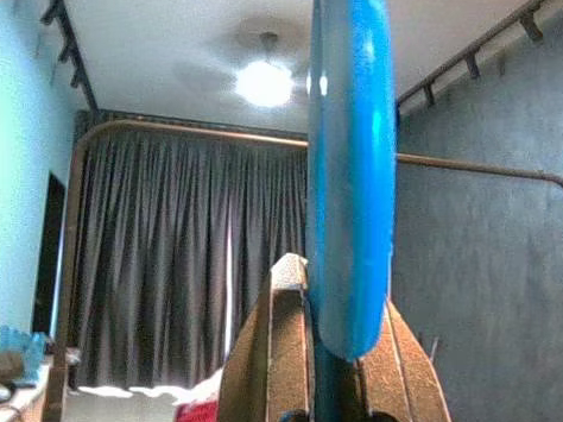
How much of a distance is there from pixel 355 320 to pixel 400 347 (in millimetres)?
14

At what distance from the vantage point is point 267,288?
0.288ft

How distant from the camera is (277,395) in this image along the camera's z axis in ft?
0.222

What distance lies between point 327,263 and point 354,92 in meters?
0.023

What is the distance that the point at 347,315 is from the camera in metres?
0.067

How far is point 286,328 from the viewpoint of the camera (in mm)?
75

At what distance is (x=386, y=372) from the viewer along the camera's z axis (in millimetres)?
71

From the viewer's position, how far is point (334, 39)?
0.218 ft

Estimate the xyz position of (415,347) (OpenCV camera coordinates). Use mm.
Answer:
(22, 22, 79)

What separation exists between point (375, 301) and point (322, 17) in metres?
0.043

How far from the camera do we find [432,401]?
0.231 ft

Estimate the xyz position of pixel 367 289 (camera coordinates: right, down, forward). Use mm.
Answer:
(12, 11, 66)

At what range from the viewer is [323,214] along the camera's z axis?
0.227ft

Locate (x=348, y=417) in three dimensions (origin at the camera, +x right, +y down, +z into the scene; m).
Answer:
(0.010, 0.030, 0.070)

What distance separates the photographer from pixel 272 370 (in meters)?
0.070

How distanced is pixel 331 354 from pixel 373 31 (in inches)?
1.86
